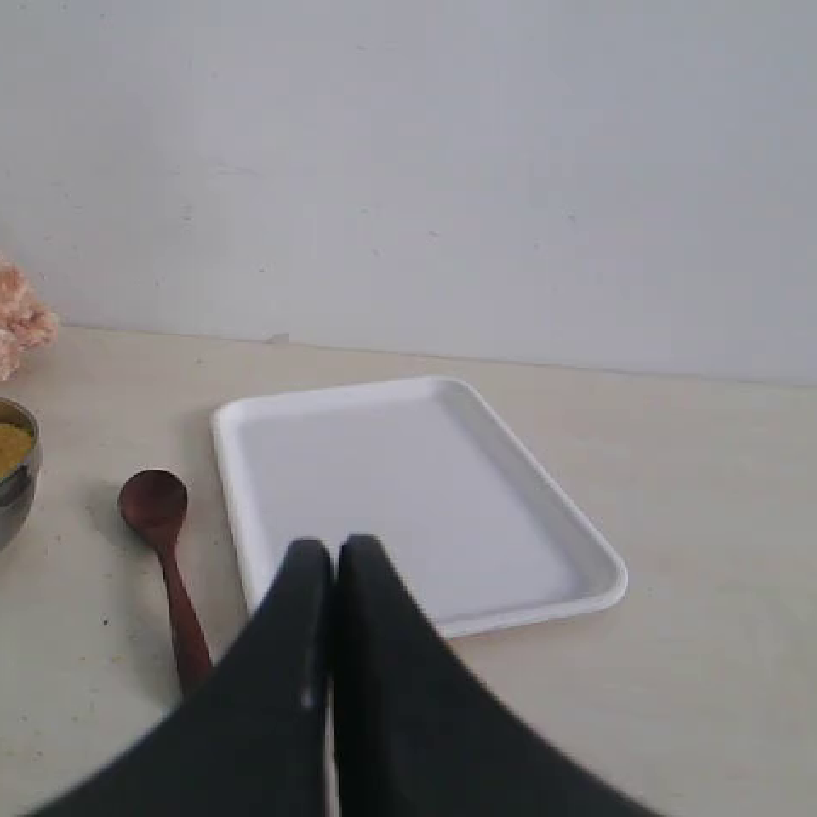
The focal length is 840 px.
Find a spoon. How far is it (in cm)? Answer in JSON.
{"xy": [165, 560], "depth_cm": 46.0}
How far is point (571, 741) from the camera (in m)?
0.360
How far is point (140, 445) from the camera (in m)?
0.584
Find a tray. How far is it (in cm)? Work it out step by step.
Location: (394, 496)
Edge pixels: (232, 532), (562, 492)
Size in pixels = sqrt((562 - 232)^2 + (532 - 492)^2) = 332 px
Physical size ≈ 20.1 cm
Depth = focal length * physical size / size in pixels = 840 * 20.1 / 332 = 50.9 cm
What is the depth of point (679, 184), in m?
0.606
